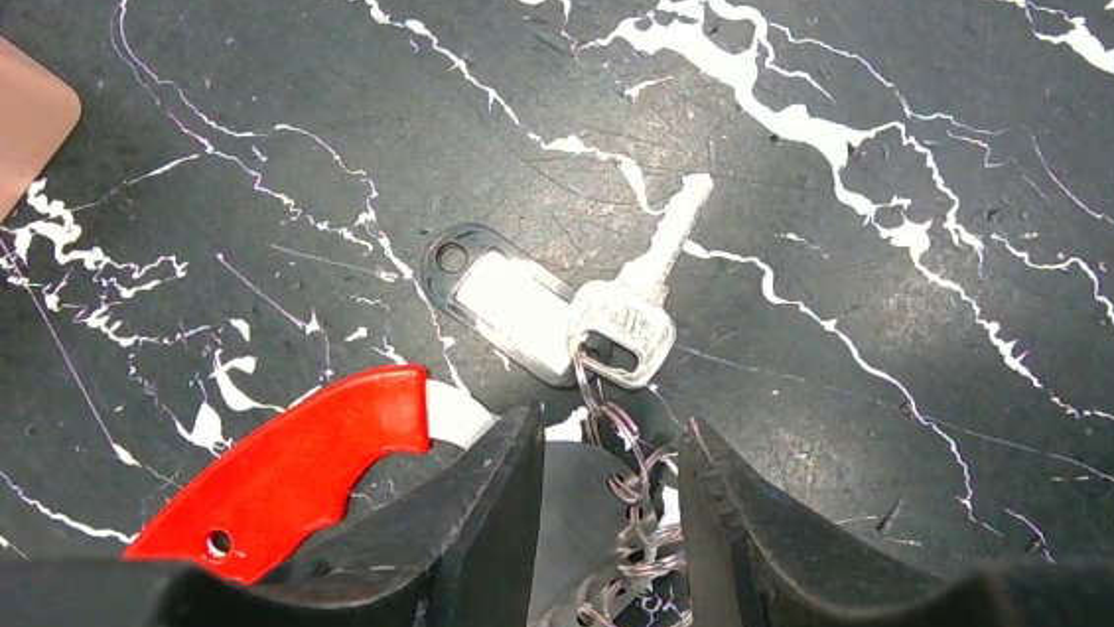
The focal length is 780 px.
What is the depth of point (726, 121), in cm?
18.2
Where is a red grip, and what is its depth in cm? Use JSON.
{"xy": [282, 484], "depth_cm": 17.4}
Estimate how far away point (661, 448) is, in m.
0.181
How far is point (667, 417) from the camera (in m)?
0.181
